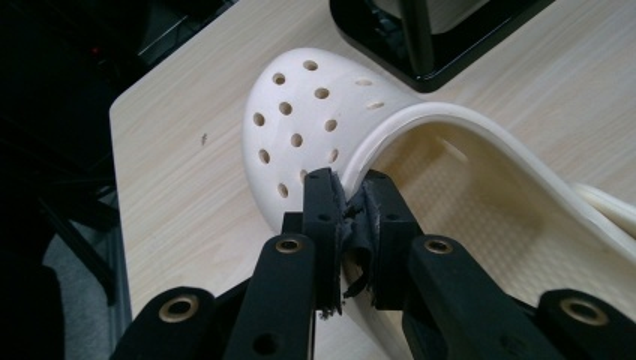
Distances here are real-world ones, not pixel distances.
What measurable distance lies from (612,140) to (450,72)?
0.102 meters

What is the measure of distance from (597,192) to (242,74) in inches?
12.46

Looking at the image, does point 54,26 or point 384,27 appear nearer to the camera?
point 384,27

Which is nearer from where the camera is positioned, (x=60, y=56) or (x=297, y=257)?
(x=297, y=257)

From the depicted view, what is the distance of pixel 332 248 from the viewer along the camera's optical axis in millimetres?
79

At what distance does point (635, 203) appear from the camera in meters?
0.155

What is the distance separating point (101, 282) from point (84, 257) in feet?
0.345

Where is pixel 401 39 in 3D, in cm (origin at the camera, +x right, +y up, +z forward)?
(6.7, 11.1, 25.7)

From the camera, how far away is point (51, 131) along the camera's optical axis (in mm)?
1192

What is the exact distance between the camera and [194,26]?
1909mm

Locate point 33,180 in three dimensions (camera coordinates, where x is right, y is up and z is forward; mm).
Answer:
(-952, -5, 1084)

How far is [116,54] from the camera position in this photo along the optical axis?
52.25 inches

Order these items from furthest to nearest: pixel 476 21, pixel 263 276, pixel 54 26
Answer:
pixel 54 26 > pixel 476 21 > pixel 263 276

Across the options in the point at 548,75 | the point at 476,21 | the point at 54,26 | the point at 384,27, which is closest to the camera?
the point at 548,75

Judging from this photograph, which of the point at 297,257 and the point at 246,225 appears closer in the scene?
the point at 297,257

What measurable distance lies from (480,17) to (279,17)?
9.17 inches

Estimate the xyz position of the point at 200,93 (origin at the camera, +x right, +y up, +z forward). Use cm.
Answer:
(-13.2, 9.7, 36.7)

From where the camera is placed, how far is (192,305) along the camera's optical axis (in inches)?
2.27

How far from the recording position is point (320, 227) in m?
0.078

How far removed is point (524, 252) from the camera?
15.9 cm

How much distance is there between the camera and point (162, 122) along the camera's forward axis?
0.370 metres

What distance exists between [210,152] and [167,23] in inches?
78.63

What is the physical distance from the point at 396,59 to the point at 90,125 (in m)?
1.432
